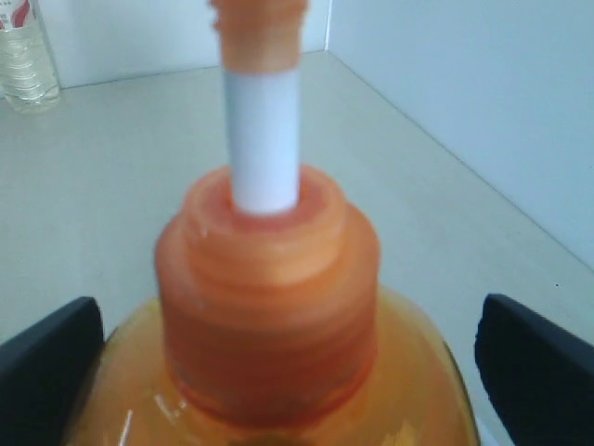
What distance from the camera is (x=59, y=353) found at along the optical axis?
0.297 ft

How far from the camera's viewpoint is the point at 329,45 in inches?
29.40

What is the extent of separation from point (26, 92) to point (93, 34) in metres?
0.119

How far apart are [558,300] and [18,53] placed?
2.012 feet

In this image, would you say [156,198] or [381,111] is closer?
[156,198]

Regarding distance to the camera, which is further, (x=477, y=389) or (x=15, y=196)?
(x=15, y=196)

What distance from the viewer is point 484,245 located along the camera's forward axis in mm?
410

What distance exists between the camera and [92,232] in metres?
0.407

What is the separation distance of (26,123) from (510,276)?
0.545m

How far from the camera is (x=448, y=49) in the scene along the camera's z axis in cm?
49.8

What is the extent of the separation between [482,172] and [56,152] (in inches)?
18.08

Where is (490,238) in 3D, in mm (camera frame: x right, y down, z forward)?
(177, 32, 418)

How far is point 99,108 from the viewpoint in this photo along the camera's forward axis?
57.9cm

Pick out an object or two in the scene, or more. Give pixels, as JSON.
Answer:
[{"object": "clear plastic bottle", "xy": [23, 51]}]

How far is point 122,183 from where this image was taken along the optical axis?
464mm

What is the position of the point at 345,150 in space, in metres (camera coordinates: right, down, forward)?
(0.057, -0.060, 0.522)

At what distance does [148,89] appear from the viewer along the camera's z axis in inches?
24.56

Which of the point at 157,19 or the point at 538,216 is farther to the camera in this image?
the point at 157,19
